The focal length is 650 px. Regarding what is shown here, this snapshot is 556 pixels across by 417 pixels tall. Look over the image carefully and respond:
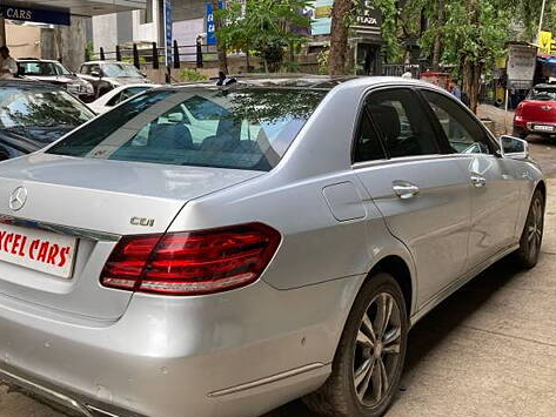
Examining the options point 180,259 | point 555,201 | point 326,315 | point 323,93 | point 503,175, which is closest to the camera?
point 180,259

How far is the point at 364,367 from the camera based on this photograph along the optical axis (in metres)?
2.92

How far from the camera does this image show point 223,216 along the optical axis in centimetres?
222

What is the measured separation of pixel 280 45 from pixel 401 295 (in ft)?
24.7

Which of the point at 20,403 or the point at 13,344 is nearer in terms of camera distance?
the point at 13,344

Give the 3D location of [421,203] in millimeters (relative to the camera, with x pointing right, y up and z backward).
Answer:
(724, 24, -3313)

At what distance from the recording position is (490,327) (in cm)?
429

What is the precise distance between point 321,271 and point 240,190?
0.46m

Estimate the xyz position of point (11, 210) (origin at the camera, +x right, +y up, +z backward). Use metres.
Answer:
(-1.03, -0.01, -2.49)

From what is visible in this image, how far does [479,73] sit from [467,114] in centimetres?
1512

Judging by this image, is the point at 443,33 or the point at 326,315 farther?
the point at 443,33

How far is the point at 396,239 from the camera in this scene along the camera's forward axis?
3.03 meters

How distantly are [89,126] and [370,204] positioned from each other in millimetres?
1610

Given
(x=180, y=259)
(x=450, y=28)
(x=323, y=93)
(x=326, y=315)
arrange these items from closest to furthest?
(x=180, y=259) → (x=326, y=315) → (x=323, y=93) → (x=450, y=28)

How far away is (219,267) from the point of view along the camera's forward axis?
218 centimetres

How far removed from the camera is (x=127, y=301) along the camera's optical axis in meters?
2.19

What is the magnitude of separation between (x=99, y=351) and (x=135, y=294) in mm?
231

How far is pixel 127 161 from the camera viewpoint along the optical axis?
9.28 feet

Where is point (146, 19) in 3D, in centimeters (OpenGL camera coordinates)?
(-979, 1407, -4791)

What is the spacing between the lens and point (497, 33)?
1796 cm

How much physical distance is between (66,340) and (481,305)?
3297mm

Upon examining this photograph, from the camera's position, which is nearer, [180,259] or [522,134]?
[180,259]

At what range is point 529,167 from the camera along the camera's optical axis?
5.21m
